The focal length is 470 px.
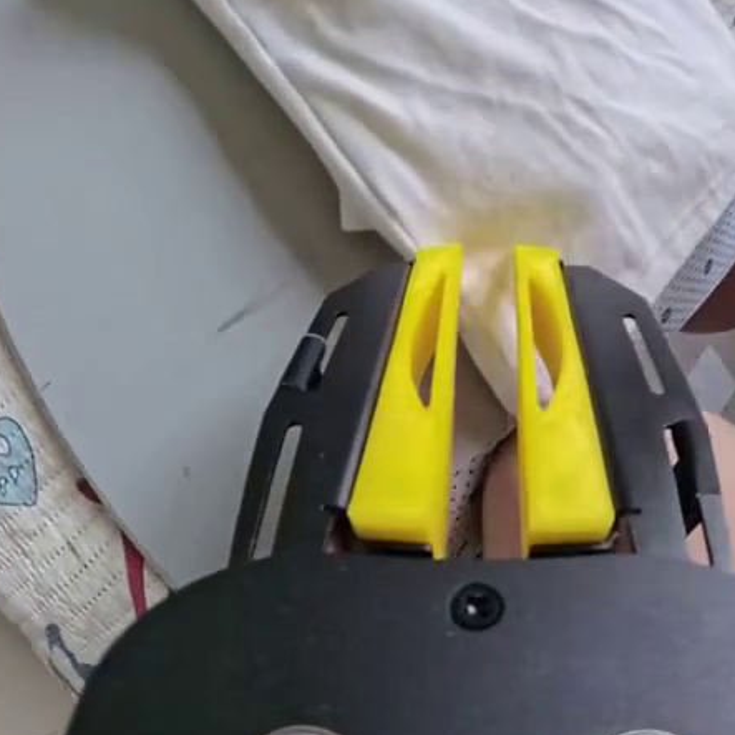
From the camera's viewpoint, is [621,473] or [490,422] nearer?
[621,473]

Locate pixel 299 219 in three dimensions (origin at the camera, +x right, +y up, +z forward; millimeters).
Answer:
(-29, 58, 183)

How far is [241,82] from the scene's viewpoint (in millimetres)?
177

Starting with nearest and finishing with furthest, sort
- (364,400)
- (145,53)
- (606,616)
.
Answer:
(606,616)
(364,400)
(145,53)

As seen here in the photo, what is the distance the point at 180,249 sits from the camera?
181 mm

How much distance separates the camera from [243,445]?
7.53 inches

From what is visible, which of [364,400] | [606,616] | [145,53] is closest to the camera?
[606,616]

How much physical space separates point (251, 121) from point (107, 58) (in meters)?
0.086

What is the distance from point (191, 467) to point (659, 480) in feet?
0.567

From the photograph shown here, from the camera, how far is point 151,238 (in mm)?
180

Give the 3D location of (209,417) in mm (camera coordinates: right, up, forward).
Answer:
(-63, -22, 188)

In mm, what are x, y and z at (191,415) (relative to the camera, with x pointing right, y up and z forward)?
(-71, -21, 187)

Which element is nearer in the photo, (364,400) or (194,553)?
(364,400)

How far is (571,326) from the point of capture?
9.0 cm

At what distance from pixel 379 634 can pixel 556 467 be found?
0.037 meters

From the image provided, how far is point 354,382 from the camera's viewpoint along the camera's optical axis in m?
0.089

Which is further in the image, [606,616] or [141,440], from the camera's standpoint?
[141,440]

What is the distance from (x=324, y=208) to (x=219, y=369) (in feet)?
0.251

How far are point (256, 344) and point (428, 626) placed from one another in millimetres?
146

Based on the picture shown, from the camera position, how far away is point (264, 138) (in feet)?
0.590

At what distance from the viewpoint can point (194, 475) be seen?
19.1 cm

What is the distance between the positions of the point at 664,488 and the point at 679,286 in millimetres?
194

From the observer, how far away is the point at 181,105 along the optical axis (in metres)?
0.177
